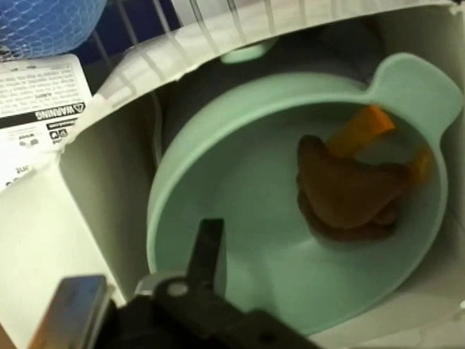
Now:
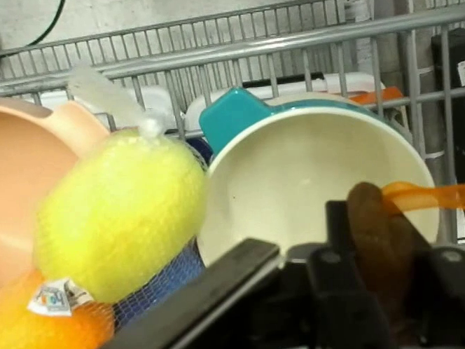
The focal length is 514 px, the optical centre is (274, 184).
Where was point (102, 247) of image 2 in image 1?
out of view
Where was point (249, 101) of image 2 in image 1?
out of view
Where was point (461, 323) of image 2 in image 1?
on the gripper
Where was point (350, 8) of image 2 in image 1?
out of view
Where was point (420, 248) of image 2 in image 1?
on the gripper
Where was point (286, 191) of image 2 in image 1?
out of view
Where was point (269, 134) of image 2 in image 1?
out of view
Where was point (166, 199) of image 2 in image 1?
out of view
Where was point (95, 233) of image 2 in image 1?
out of view
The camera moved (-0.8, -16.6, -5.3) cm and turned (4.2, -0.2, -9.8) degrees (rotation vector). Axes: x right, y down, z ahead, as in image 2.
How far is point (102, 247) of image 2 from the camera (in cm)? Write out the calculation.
Same point in image 1: out of view, so can't triangulate
Depth ≈ 21.3 cm
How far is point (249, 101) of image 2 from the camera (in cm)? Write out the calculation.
Same point in image 1: out of view, so can't triangulate
Depth ≈ 25.5 cm
